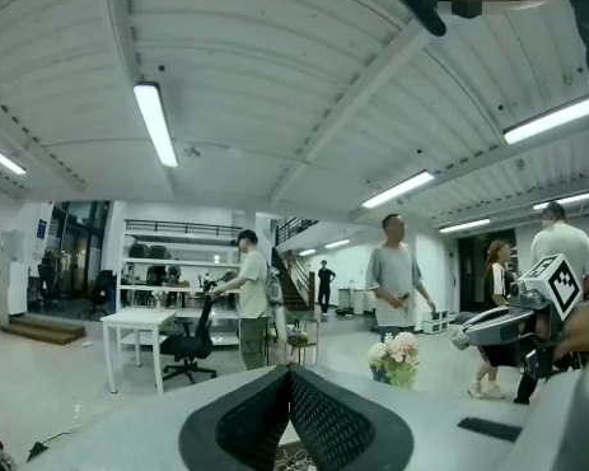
Seen from the camera, of the spot at pixel x=337, y=210 and the spot at pixel x=232, y=336 the further one is the spot at pixel x=337, y=210.
Relative to the camera, the spot at pixel x=158, y=141 sits at a depth of 1.64 m.
The camera is separated from the spot at pixel x=289, y=168 by 2.90 m.
The z-distance from the camera to the spot at pixel x=205, y=107 is 1.75 m.
The actual distance between the spot at pixel x=232, y=336 and the spot at pixel x=289, y=168 is close to 3.00 m.
Straight-line distance, the spot at pixel x=158, y=141 to the spot at pixel x=228, y=344: 3.09 m.
Weighing the spot at pixel x=141, y=311 against the spot at pixel x=228, y=344 for camera distance, the nearer is the spot at pixel x=141, y=311.
